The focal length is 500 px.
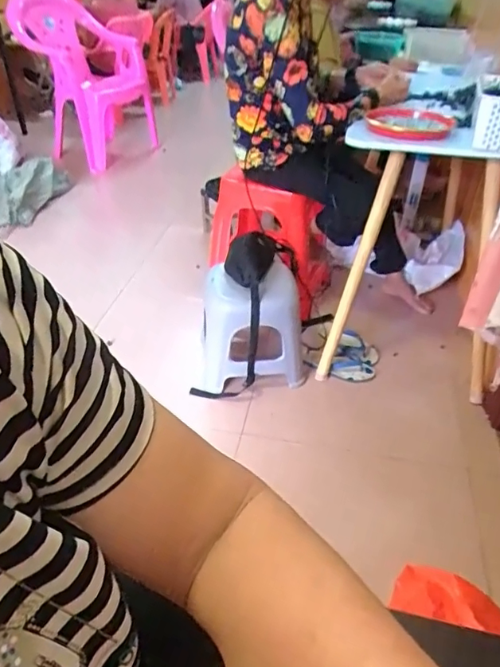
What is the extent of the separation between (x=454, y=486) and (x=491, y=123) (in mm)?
892

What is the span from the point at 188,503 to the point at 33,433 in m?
0.118

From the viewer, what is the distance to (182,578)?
0.294 m

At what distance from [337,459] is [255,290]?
1.797 ft

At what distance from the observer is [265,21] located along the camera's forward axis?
3.909 ft

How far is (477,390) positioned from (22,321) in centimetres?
148.7

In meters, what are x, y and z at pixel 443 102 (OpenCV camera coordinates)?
(0.583, -0.696, 1.493)

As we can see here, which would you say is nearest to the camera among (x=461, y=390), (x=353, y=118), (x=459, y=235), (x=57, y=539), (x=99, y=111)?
(x=57, y=539)

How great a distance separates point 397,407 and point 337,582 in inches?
51.50

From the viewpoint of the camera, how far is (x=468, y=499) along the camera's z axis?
128.5cm

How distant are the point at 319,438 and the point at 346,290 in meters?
0.450

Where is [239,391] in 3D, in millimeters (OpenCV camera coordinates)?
(-33, 175, 1502)

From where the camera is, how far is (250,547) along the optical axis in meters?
0.284

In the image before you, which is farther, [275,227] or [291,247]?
[275,227]

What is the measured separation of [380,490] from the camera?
4.568 ft

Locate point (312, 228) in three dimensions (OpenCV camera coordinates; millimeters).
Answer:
(207, -350, 1645)

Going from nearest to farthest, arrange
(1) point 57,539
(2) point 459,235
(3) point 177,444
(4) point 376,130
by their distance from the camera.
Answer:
(1) point 57,539
(3) point 177,444
(4) point 376,130
(2) point 459,235

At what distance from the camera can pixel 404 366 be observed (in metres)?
1.640

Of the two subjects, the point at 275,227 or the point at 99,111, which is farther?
the point at 99,111

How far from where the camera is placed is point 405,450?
4.623 feet

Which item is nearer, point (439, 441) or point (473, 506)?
point (473, 506)

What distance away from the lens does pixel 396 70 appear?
1.893 meters

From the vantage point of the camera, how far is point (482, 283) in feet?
4.274
